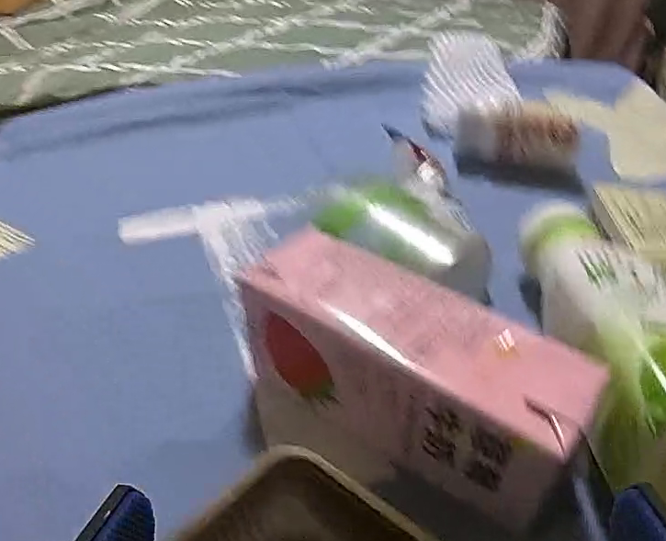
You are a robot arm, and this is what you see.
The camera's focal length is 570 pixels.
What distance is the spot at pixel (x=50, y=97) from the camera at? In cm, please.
Somewhere near 115.8 cm.
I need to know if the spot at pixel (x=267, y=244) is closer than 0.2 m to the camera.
nope
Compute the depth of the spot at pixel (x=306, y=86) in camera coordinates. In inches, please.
Close to 18.2 in.
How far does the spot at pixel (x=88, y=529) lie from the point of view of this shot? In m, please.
Depth: 0.088 m.
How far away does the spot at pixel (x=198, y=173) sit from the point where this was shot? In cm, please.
It's roughly 35.9 cm from the lens.
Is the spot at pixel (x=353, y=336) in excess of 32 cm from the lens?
nope
